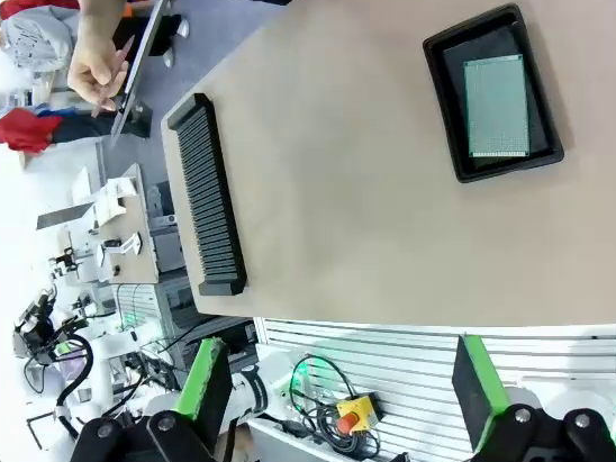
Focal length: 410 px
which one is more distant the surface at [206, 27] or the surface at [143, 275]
the surface at [206, 27]
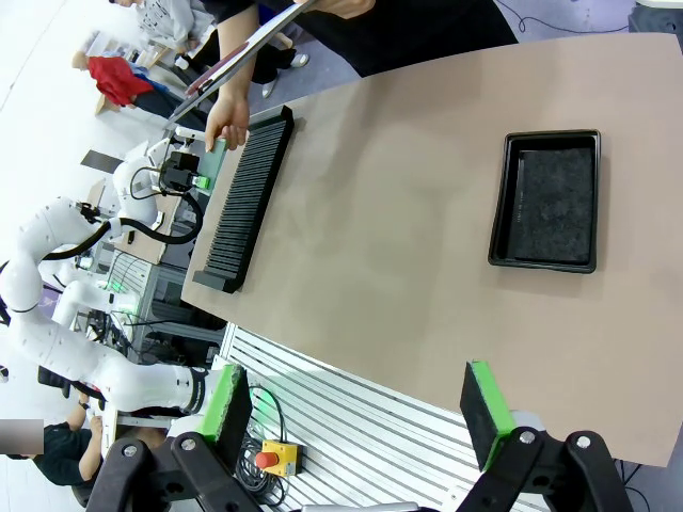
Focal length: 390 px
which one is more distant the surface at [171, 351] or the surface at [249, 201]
the surface at [171, 351]
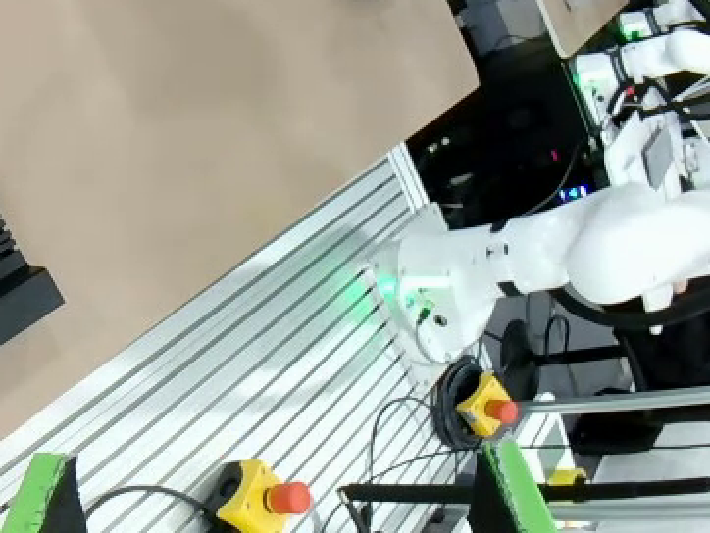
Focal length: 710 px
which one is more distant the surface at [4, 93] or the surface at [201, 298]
the surface at [201, 298]
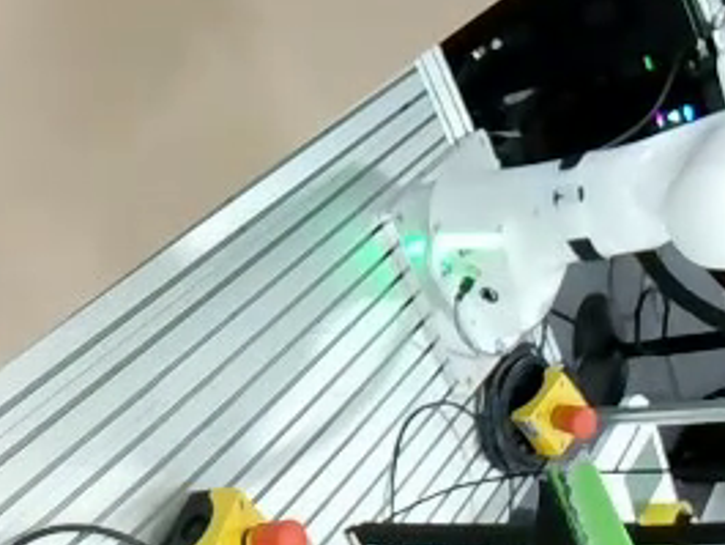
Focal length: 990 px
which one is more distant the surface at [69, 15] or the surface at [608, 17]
the surface at [608, 17]
